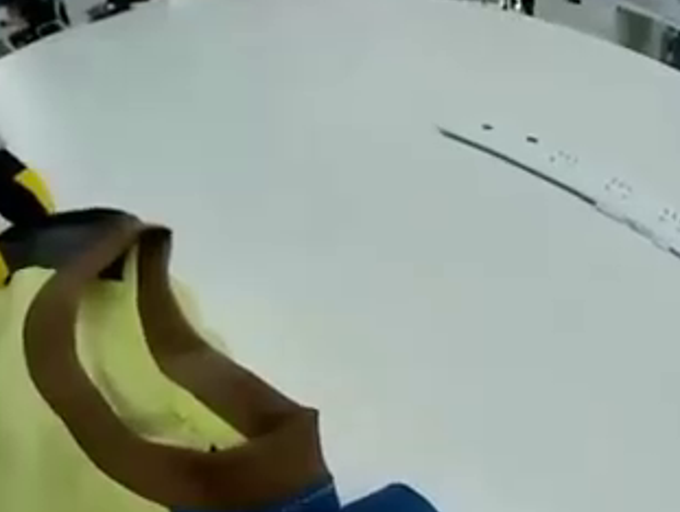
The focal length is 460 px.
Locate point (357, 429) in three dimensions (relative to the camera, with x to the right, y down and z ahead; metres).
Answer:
(0.007, 0.058, 0.149)

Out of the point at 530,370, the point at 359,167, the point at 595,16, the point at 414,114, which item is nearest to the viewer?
the point at 530,370

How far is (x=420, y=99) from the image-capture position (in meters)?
0.38

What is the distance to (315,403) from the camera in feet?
0.52

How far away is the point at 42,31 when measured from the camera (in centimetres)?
406.7

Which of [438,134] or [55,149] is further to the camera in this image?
[55,149]

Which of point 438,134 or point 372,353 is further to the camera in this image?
point 438,134

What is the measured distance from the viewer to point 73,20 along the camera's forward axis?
5251 millimetres

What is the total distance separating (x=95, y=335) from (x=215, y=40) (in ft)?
1.97

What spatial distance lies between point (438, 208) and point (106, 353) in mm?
179

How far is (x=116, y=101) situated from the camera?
0.45 meters

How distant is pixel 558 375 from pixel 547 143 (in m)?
0.21

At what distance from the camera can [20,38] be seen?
3.93m

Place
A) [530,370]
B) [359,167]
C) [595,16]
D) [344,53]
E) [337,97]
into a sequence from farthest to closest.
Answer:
1. [595,16]
2. [344,53]
3. [337,97]
4. [359,167]
5. [530,370]

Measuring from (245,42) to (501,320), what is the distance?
0.55 metres

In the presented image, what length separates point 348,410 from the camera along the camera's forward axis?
6.12 inches

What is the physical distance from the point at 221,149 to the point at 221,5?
0.82m

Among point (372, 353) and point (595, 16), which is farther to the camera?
point (595, 16)

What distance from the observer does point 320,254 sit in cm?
22.2

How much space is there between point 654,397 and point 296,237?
18.2 centimetres

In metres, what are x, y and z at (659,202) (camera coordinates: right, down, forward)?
(0.215, -0.046, 0.258)

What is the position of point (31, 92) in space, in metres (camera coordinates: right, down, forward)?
(-0.483, -0.293, 0.603)

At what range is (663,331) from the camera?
17.6 centimetres
